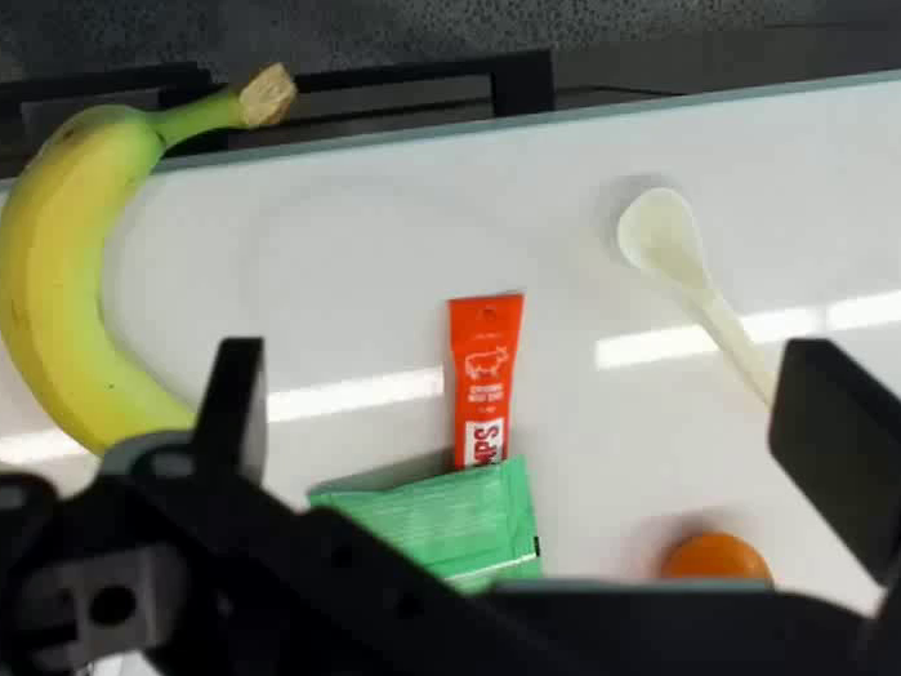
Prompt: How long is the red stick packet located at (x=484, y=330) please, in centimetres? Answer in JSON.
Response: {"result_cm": 7.7}

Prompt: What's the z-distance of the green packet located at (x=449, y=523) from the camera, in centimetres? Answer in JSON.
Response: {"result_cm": 42.7}

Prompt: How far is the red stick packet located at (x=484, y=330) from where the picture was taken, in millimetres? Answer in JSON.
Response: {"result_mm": 428}

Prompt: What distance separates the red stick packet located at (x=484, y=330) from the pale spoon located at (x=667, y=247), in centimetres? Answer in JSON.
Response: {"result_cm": 9.3}

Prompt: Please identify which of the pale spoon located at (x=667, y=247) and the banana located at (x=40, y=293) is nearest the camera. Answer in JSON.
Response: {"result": "banana"}

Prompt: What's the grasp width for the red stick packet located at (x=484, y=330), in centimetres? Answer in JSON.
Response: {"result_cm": 3.0}

